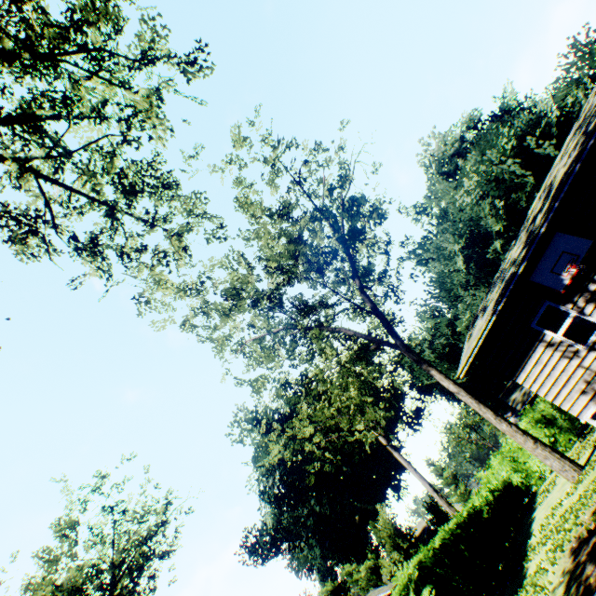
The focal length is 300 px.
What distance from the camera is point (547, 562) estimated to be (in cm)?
786

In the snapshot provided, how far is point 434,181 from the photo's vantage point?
37.0 meters

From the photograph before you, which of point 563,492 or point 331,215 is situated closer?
point 563,492

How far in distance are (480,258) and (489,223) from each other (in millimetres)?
3446

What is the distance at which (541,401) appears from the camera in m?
21.8

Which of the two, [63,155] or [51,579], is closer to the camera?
[63,155]

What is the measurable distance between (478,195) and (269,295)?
25183 mm

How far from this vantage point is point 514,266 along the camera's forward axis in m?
10.3

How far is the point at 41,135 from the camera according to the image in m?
7.39

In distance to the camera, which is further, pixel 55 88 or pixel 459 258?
pixel 459 258

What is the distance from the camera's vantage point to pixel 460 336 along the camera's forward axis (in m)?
49.7

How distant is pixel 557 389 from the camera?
10.1 m

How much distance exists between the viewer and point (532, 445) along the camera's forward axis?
42.2ft

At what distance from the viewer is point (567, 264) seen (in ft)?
31.0

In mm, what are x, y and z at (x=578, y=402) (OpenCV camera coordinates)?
(9164, 3419, 9727)

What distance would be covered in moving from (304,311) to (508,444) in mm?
18476

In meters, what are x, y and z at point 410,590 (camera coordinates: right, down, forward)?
(3.22, 8.42, 8.56)

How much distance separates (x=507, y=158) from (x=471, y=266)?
10.2 metres

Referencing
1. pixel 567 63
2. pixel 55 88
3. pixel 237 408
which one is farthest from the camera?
pixel 237 408

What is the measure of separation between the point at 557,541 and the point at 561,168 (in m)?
12.0

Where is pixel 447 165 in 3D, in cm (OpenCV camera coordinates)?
(2045, -1816, 4078)

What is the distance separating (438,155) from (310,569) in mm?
57330

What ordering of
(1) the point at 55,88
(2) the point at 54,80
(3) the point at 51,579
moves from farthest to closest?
(3) the point at 51,579 → (2) the point at 54,80 → (1) the point at 55,88
